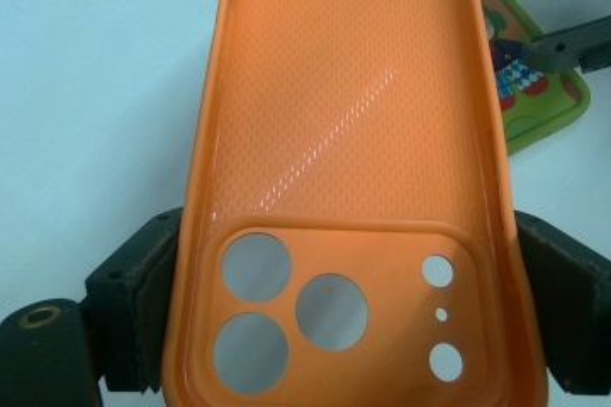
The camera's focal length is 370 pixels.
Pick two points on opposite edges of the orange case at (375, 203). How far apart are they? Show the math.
True span: about 6.9 cm
Edge pixels: (185, 203), (510, 203)
Span in pixels = 510 - 185 = 325 px
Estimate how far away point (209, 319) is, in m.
0.07
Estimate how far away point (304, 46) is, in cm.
10.0
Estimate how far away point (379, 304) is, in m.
0.08
